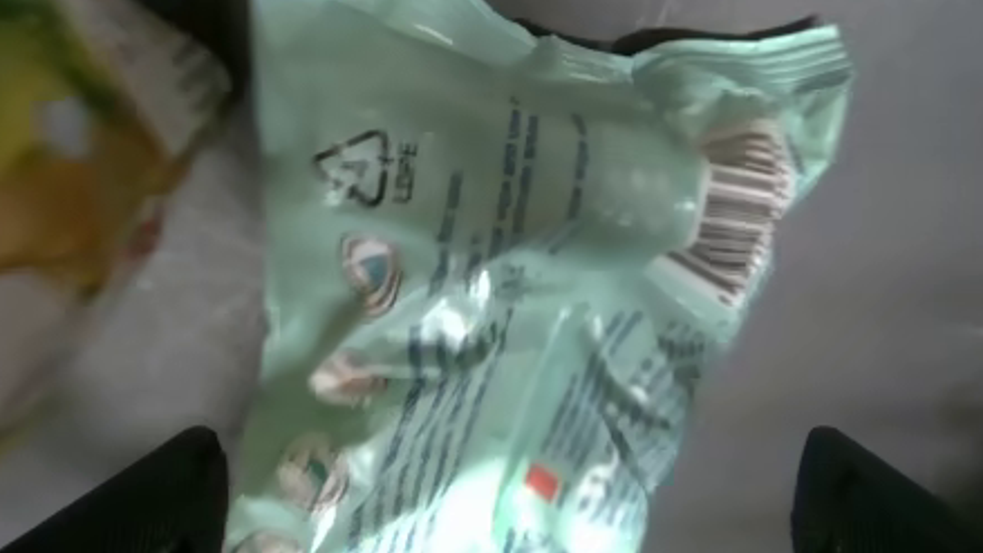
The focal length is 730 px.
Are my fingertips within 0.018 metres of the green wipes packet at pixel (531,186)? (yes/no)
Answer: No
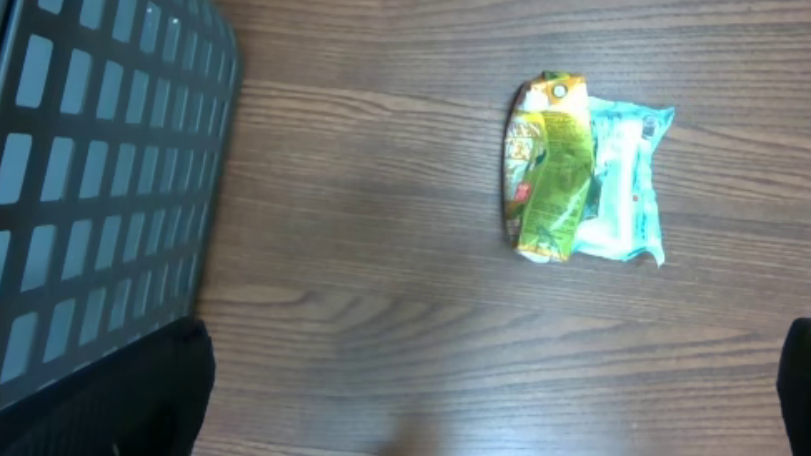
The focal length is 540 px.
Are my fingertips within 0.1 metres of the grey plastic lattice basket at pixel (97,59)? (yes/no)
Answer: No
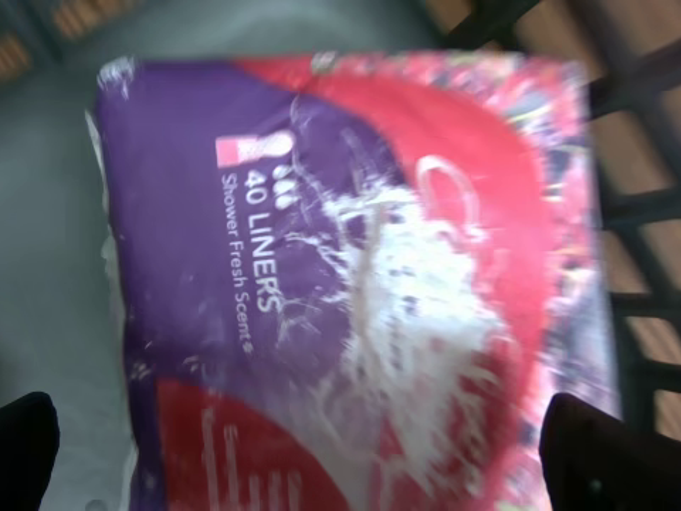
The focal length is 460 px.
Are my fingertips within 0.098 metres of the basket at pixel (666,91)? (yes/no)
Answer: No
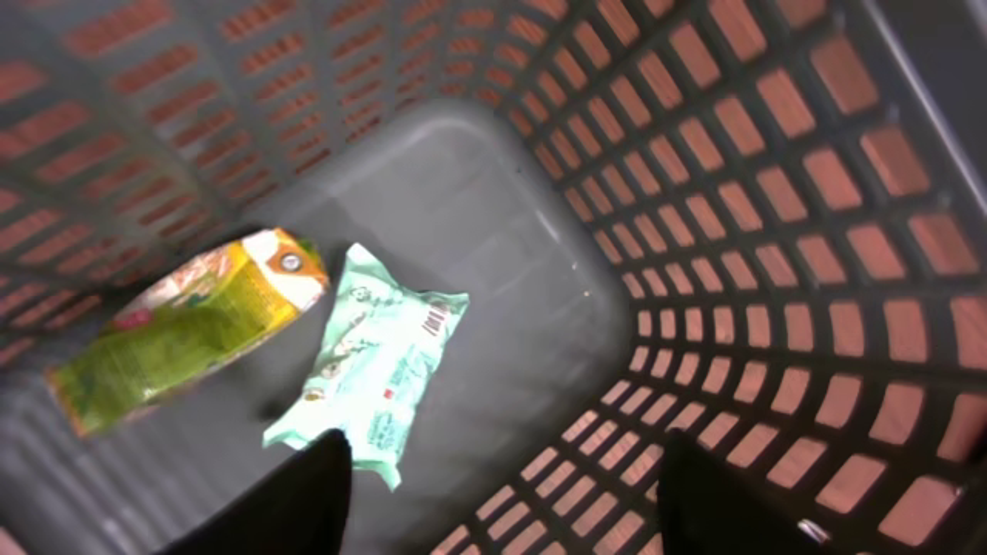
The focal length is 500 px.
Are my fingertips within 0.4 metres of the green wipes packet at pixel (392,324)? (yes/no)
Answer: Yes
